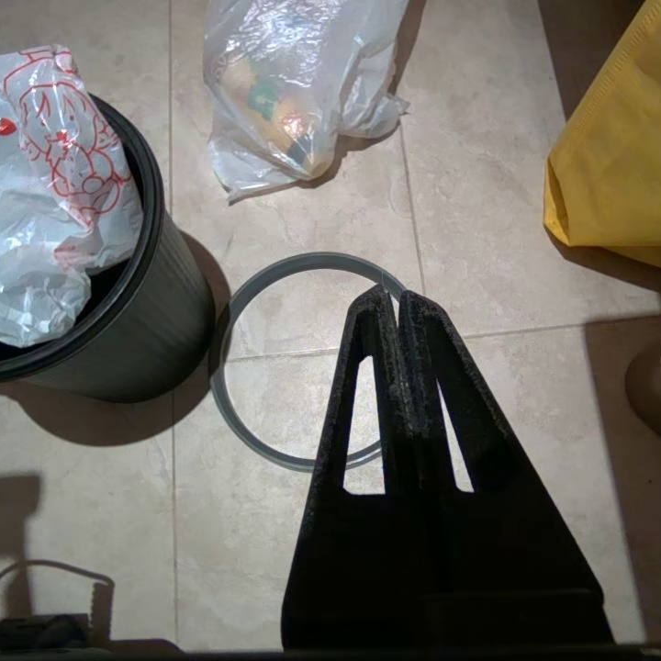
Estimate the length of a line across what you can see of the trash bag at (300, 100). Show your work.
Actual span: about 22.7 cm
Opposite edges: (214, 100), (401, 100)
Span in the image = 401 - 214 = 187 px
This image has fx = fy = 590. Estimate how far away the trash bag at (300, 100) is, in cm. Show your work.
Depth = focal length * actual span / span in the image = 590 * 22.7 / 187 = 71.6 cm
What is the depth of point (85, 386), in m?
0.546
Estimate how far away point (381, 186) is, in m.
0.734
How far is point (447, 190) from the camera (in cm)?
72.9
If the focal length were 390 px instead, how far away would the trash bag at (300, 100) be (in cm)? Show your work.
Depth = focal length * actual span / span in the image = 390 * 22.7 / 187 = 47.3 cm
